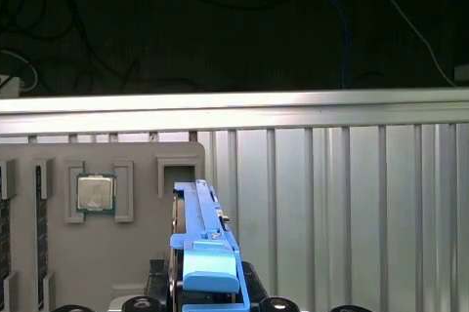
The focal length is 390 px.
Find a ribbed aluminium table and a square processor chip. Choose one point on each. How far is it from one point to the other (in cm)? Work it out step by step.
Ribbed aluminium table: at (358, 212), depth ≈ 40.6 cm
Square processor chip: at (96, 194), depth ≈ 36.7 cm
Gap in the image plane ≈ 26.9 cm
Depth gap = 40.6 − 36.7 = 3.9 cm
Total distance = √(gap in the image plane² + depth gap²) = √(26.9² + 3.9²) = 27.2 cm
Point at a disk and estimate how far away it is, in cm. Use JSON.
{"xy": [204, 255], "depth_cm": 12.4}
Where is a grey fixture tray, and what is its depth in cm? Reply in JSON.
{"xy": [94, 260], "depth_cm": 37.9}
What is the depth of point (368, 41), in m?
1.259
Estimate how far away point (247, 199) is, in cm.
39.8
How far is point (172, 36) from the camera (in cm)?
121.9
